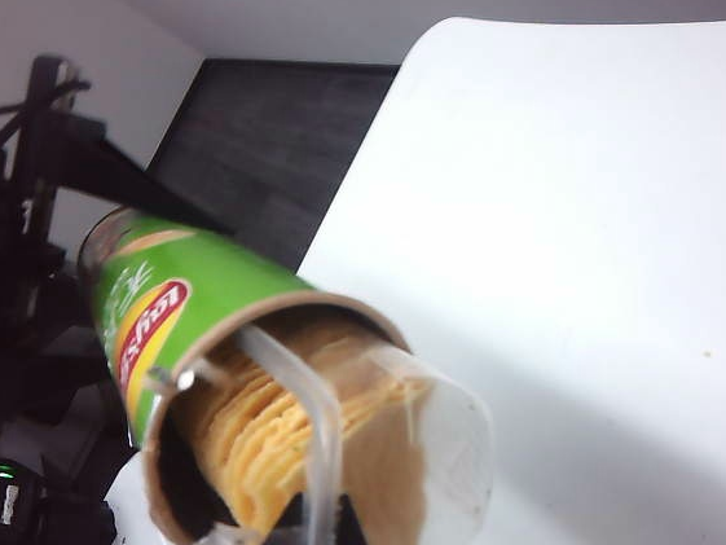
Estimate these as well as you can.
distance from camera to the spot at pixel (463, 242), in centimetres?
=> 48.2cm
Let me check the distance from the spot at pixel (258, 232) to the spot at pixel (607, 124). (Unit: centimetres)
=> 193.6cm
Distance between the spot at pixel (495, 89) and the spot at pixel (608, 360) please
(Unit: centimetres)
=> 28.1cm
